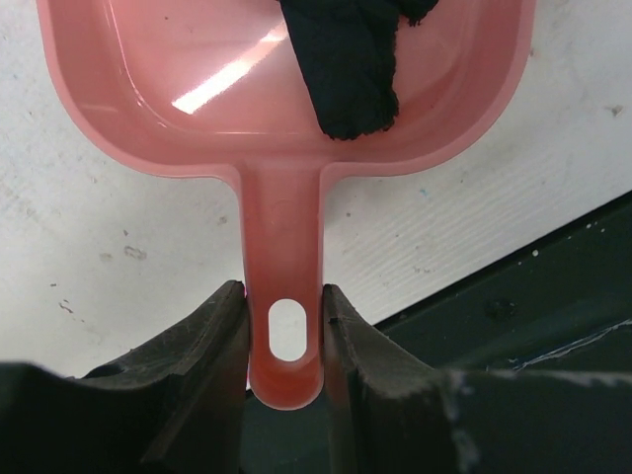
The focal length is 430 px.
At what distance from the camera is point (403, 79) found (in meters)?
0.15

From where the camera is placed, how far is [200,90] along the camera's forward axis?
14.8cm

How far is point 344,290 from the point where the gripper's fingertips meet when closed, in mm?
76

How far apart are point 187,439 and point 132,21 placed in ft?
0.44

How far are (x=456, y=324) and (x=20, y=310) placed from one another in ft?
0.80

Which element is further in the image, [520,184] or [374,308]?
[374,308]

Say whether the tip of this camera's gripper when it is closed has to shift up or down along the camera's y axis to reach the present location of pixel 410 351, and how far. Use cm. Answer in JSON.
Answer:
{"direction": "down", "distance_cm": 4.4}

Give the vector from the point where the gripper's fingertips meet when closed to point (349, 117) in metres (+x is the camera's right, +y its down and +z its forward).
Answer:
(0.022, -0.059, -0.004)

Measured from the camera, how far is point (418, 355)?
0.784ft

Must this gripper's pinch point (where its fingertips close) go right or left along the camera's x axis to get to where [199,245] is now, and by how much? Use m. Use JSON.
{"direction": "left", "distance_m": 0.046}

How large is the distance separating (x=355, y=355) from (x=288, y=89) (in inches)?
3.94

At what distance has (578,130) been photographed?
17.4cm

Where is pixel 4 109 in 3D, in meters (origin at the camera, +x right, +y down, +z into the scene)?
(-0.136, -0.056, 0.179)

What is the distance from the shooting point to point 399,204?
19.4 centimetres

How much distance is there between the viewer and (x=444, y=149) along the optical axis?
0.12 m

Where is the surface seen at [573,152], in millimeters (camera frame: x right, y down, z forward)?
(105, -35, 179)

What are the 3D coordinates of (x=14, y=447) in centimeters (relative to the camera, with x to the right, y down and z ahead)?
(-2.3, 1.6, 3.1)

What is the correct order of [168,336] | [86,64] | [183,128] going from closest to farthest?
1. [168,336]
2. [86,64]
3. [183,128]

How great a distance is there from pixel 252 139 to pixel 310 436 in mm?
211

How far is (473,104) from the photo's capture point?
131mm

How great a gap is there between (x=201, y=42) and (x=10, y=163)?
0.12 meters

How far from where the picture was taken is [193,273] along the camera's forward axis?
0.22 meters

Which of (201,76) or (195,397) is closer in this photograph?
(195,397)

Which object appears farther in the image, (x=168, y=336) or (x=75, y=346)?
(x=75, y=346)

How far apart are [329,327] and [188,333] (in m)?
0.03

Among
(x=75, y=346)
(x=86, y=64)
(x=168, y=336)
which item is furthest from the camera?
(x=75, y=346)

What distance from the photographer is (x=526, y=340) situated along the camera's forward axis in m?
0.23
